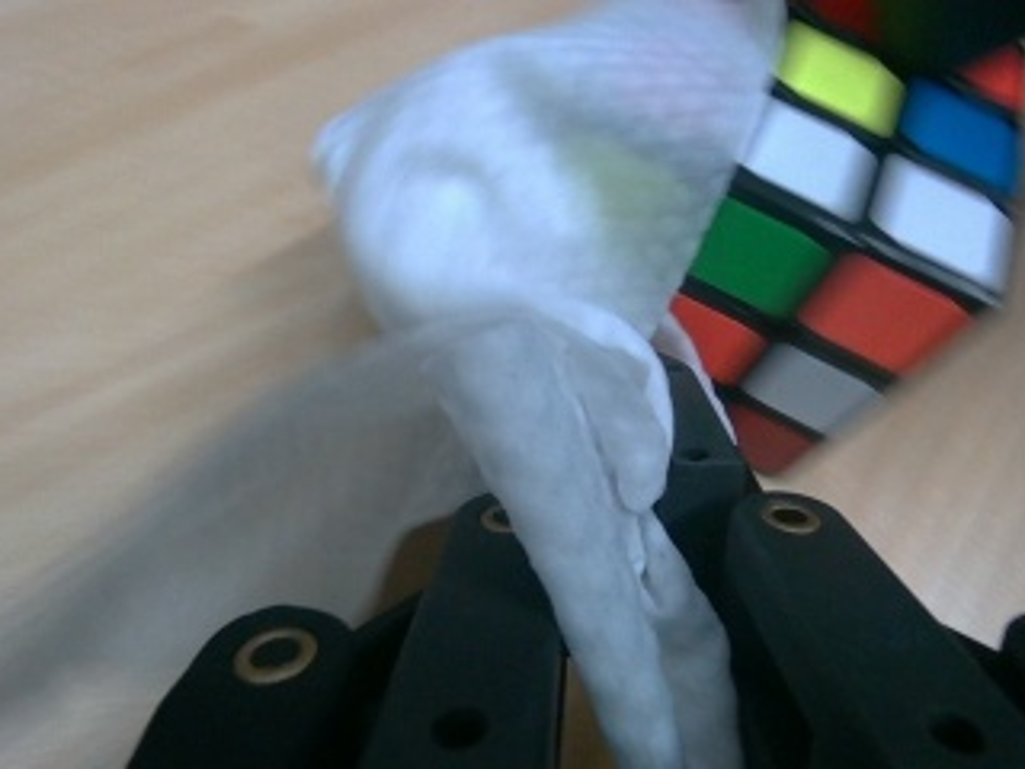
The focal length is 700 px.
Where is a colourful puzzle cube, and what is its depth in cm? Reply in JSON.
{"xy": [853, 264], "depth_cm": 7.8}
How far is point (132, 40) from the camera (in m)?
0.15
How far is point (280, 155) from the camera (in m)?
0.14
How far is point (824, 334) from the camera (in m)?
0.09
